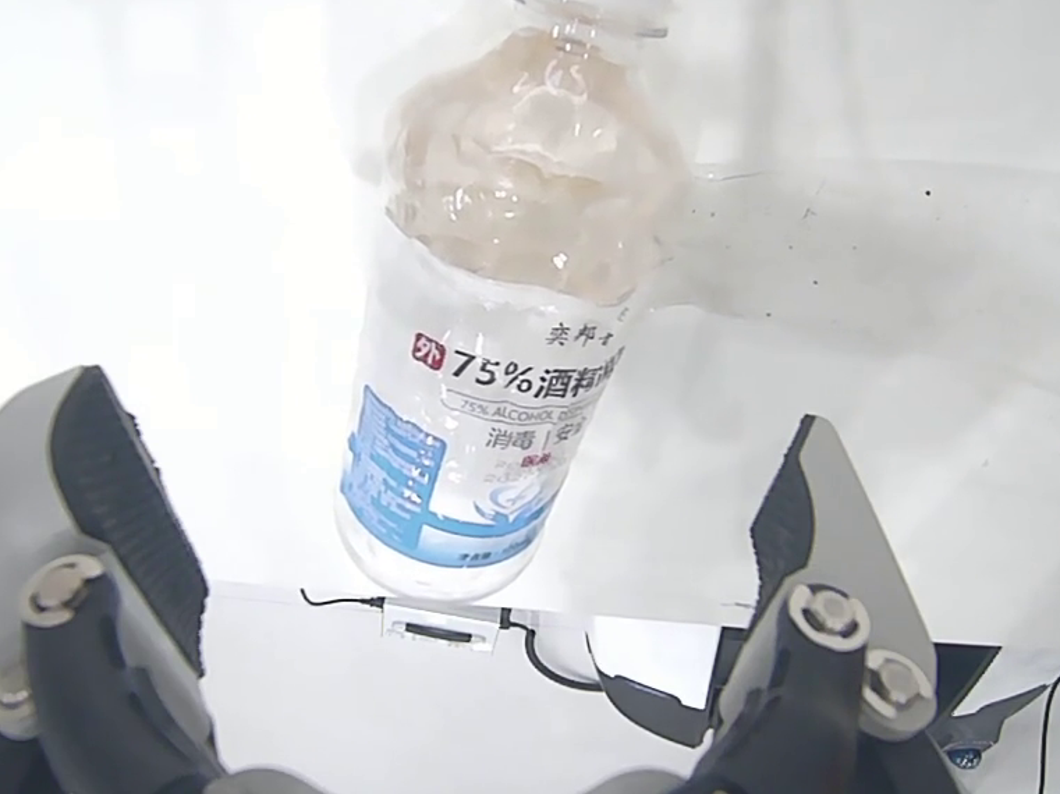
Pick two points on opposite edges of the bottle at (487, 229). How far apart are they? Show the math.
True size ≈ 5.8 cm
Edge pixels: (384, 214), (665, 257)
Apparent size = √((665 − 384)² + (257 − 214)²) = 284 px
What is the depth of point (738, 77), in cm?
15.1
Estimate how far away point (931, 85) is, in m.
0.146
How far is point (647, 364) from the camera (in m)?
0.209
